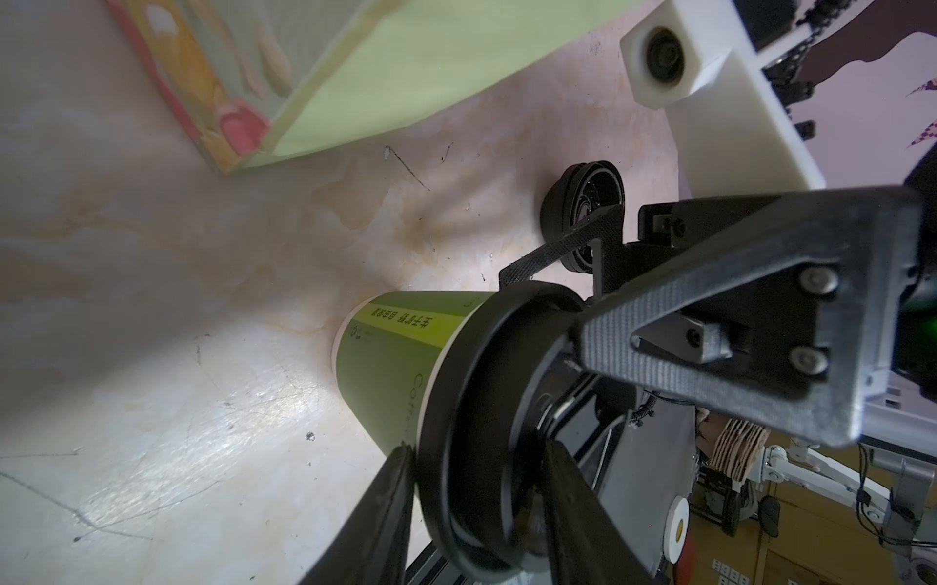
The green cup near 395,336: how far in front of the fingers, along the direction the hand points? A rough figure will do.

4cm.

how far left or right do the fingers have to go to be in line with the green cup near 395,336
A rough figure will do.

From here, 3cm left.

